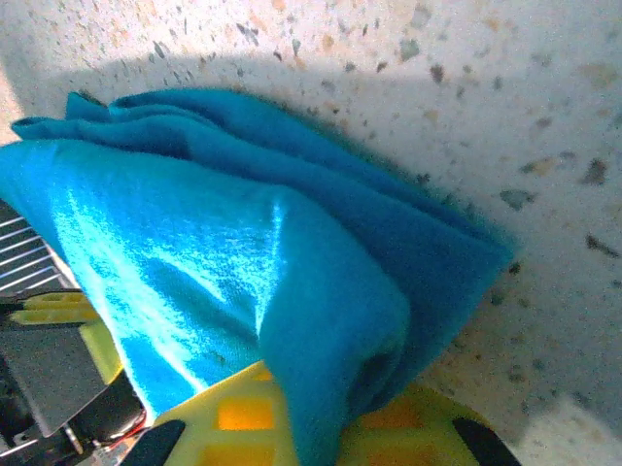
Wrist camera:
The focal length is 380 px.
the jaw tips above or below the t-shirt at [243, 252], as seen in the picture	Below.
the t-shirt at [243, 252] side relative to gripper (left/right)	Left.
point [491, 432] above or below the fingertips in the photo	Below.
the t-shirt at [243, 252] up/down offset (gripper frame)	4 cm up.
